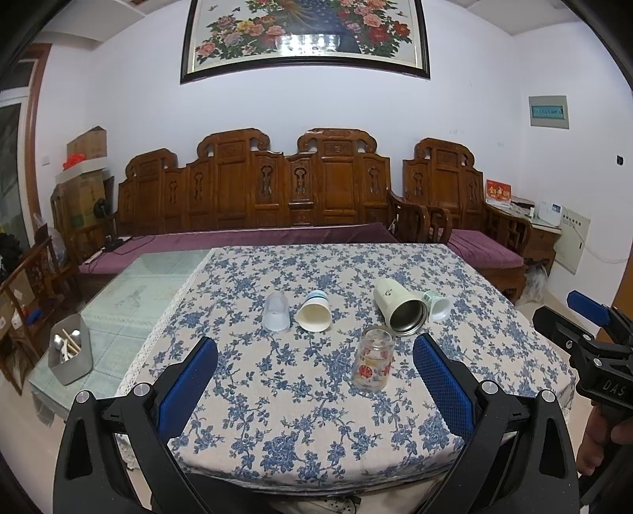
**After a 180-degree roll of the camera about its lens axis, is the frosted plastic cup at (x=277, y=312) pictured to the right or left of the small white-and-green cup at (x=437, y=305)?**
right

**With x counting up from the image's left edge, would assigning the paper cup at (x=315, y=312)'s x to the small white-and-green cup at (x=437, y=305) by mistake give an x that is too large or too small?**
too small

